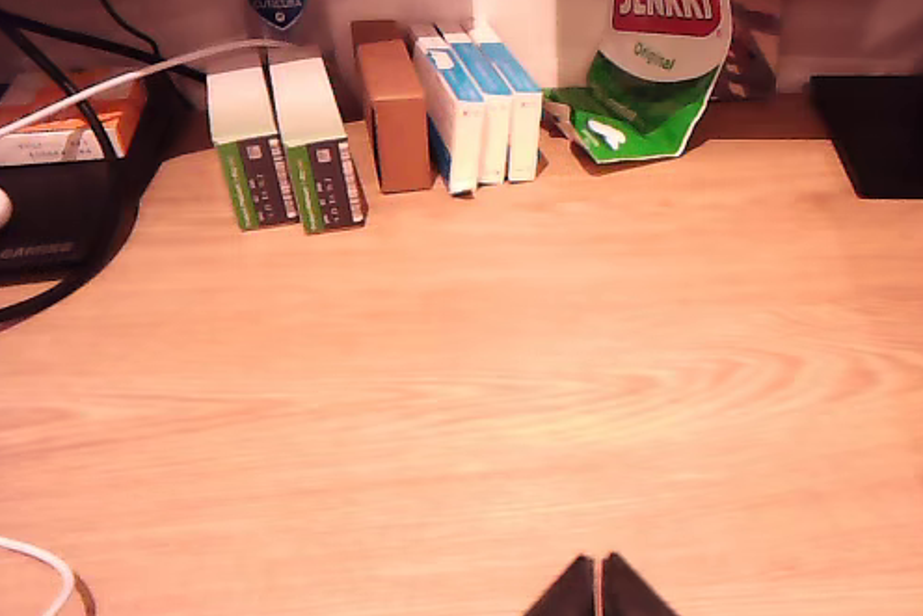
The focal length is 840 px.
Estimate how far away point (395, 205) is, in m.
0.479
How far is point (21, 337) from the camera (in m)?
0.383
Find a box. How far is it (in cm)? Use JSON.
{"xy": [393, 95], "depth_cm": 46.2}
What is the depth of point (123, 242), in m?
0.447
